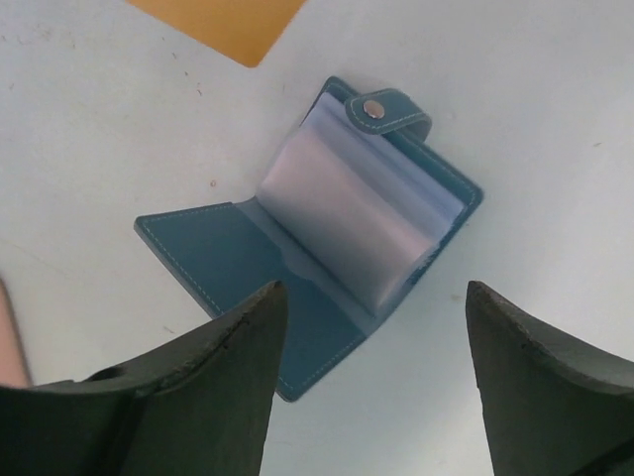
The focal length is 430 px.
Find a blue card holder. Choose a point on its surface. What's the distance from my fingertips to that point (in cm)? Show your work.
Where the fingertips would meet: pixel (376, 290), depth ≈ 14.9 cm
Blue card holder: pixel (359, 208), depth ≈ 21.2 cm
Ahead = object depth - fingertip depth = 21.2 - 14.9 = 6.3 cm
Right of the fingertips ≈ -0.9 cm
Down from the fingertips ≈ -3.3 cm
Distance = sqrt(ahead^2 + right^2 + down^2) = sqrt(6.3^2 + (-0.9)^2 + (-3.3)^2) = 7.2 cm
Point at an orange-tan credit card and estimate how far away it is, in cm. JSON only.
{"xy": [237, 25], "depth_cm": 11.7}
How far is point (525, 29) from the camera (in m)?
0.191
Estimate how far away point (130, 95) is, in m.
0.283
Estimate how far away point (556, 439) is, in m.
0.074
